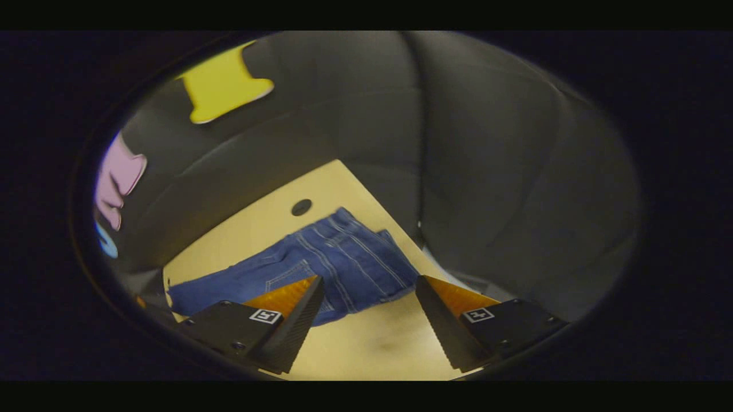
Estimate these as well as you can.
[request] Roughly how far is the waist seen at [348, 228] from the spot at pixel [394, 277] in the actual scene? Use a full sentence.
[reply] The direct distance between the waist seen at [348, 228] and the spot at pixel [394, 277] works out to 105 mm.
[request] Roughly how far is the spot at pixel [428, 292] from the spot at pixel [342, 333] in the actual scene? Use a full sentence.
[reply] The direct distance between the spot at pixel [428, 292] and the spot at pixel [342, 333] works out to 140 mm.
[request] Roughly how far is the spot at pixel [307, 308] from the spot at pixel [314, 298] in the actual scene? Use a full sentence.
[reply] The direct distance between the spot at pixel [307, 308] and the spot at pixel [314, 298] works out to 21 mm.
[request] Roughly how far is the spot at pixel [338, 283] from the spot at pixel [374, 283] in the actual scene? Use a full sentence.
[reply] The direct distance between the spot at pixel [338, 283] and the spot at pixel [374, 283] works out to 46 mm.
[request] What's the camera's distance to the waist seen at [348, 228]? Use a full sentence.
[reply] The waist seen at [348, 228] sits 265 mm from the camera.
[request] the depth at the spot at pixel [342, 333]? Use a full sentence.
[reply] The camera is separated from the spot at pixel [342, 333] by 176 mm.
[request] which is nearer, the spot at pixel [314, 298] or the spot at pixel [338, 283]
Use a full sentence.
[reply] When the spot at pixel [314, 298] and the spot at pixel [338, 283] are compared by distance to the camera, the closer is the spot at pixel [314, 298].
